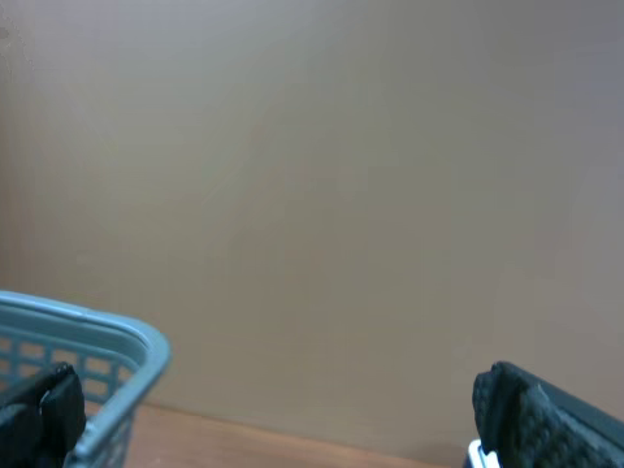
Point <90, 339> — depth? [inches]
~15.1 in.

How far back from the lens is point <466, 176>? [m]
~0.597 m.

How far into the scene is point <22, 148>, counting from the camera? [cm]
~62.2 cm.

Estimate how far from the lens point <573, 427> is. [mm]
~70 mm.

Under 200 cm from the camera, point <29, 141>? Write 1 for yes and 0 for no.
1

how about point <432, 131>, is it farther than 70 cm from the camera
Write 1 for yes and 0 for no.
0

